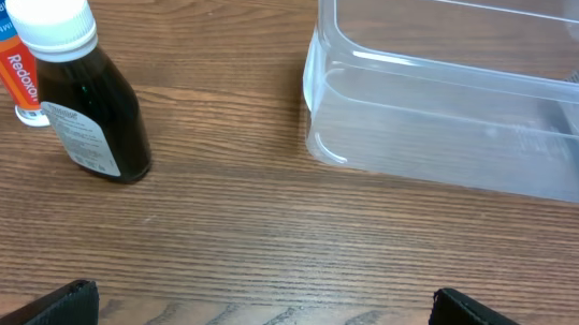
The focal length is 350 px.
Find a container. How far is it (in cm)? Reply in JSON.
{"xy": [445, 105], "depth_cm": 19.3}
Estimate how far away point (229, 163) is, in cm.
23.8
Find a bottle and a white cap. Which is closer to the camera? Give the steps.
Bottle: at (88, 100), depth: about 16.4 cm
White cap: at (48, 9), depth: about 13.6 cm
Compare the depths: 13.6 < 16.4
Closer to the camera: white cap
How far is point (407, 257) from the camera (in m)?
0.213
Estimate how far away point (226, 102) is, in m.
0.269
